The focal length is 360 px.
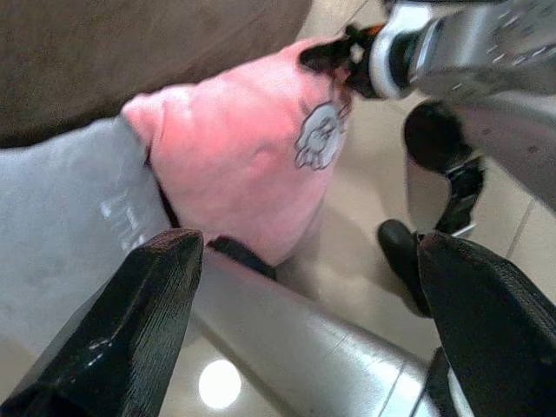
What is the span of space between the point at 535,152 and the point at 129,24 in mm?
359

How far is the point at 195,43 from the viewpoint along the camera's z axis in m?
0.337

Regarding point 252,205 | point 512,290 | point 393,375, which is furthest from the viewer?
point 252,205

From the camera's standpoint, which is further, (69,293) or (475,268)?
(69,293)

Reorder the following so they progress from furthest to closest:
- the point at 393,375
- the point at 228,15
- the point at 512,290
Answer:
the point at 228,15, the point at 393,375, the point at 512,290

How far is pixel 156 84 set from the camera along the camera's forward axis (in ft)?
1.084

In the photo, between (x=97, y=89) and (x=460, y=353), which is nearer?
(x=460, y=353)

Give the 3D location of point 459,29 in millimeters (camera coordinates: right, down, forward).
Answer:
(125, -125, 245)

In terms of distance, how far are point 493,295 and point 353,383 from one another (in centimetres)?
11.3

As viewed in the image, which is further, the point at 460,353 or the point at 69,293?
the point at 69,293

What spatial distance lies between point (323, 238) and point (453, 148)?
352 millimetres

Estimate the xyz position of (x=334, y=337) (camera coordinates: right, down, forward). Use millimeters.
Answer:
(28, 66, 180)

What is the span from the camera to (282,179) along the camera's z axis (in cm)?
40.8

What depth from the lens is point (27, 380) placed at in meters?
0.055

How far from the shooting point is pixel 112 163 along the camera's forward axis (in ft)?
0.930

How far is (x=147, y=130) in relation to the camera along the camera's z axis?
29.8 centimetres

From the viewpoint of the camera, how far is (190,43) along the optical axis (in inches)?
13.11

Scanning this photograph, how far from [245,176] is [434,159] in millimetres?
219

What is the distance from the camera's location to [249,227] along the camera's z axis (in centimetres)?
45.2

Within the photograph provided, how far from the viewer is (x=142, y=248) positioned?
3.22 inches

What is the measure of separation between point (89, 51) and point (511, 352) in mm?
339

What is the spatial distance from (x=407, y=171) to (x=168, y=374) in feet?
1.507

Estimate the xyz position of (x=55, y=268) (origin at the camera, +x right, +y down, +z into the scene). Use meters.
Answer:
(-0.186, 0.050, 0.293)
